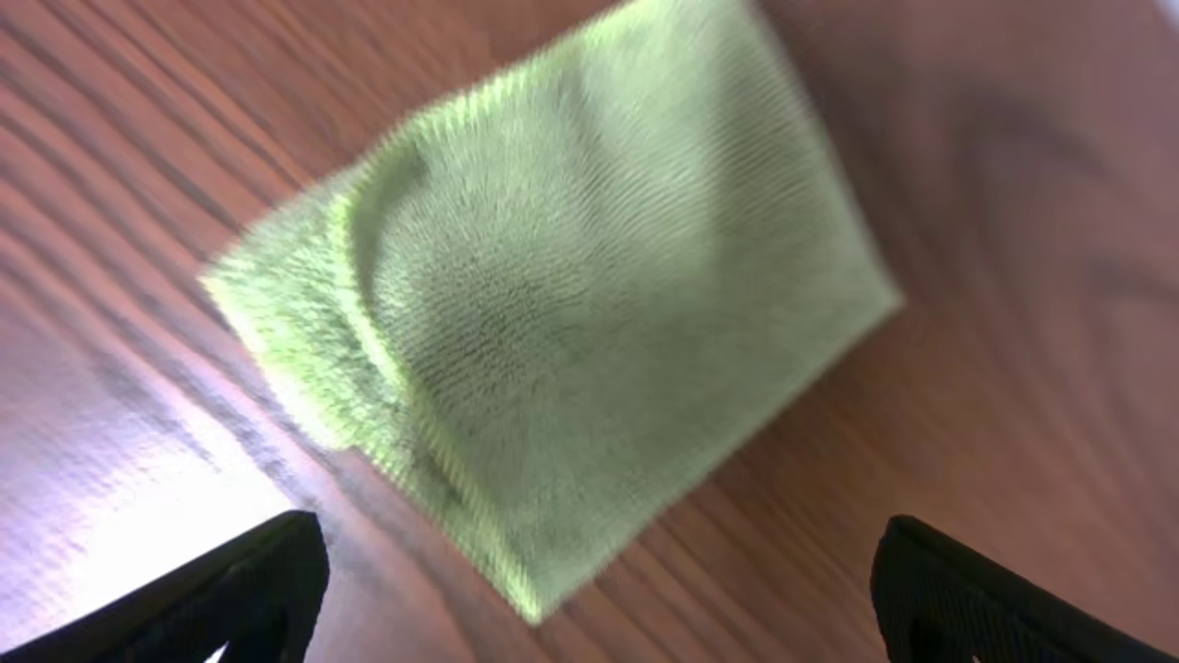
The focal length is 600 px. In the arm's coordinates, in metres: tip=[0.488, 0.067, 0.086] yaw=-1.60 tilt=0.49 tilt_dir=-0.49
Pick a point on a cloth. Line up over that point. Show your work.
Cloth: at (538, 306)
Where the gripper would land: (541, 464)
Error right in the image ≈ -0.001 m
Error up in the image ≈ 0.039 m
Image right, in the arm's axes = (cos(yaw), sin(yaw)) = (cos(-1.60), sin(-1.60)) = (-0.029, -1.000)
Image up, in the arm's axes = (-sin(yaw), cos(yaw)) = (1.000, -0.029)
Move = error right · image right + error up · image up = -0.001 · (-0.029, -1.000) + 0.039 · (1.000, -0.029) = (0.039, 0.000) m
Goal = tip + move = (0.488, 0.067) + (0.039, 0.000) = (0.527, 0.067) m
Distance to move = √(0.039² + 0.000²) = 0.039 m
Lined up before moving (within 0.02 m)? 0.039 ≥ 0.02, so no
